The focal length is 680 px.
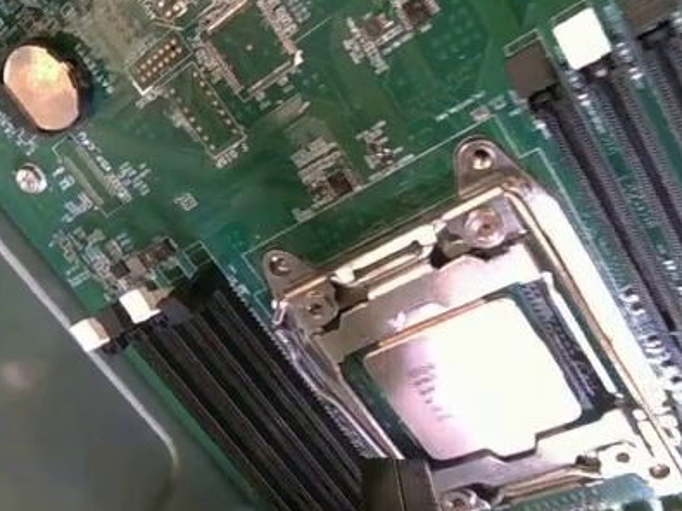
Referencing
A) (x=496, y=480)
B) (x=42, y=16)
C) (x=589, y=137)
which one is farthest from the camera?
(x=496, y=480)

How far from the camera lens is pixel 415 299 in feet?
0.513

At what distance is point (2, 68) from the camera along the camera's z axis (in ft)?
0.520

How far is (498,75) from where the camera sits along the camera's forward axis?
0.137 meters

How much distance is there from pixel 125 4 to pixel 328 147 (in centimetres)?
5.4

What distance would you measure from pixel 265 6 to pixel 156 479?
132mm

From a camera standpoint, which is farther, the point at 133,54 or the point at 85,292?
the point at 85,292

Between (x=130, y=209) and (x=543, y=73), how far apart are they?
10.7 centimetres

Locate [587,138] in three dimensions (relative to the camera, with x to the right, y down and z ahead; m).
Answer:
(0.049, -0.023, 0.135)

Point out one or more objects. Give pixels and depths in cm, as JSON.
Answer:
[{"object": "silvery cpu cover", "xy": [382, 280], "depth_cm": 15.9}, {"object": "pale silvery cpu", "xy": [477, 375], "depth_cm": 16.1}, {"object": "coin battery", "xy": [42, 85], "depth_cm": 15.8}]

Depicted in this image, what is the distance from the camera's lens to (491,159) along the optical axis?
145mm

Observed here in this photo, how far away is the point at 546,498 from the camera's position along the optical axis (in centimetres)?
18.3

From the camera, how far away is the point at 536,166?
0.143 metres

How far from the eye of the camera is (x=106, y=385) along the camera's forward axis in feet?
0.633

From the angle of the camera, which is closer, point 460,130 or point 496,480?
point 460,130

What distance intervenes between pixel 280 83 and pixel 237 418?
9.5cm

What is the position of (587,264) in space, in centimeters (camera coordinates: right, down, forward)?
(5.4, 0.2, 14.8)

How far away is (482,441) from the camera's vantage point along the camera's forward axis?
0.558 feet
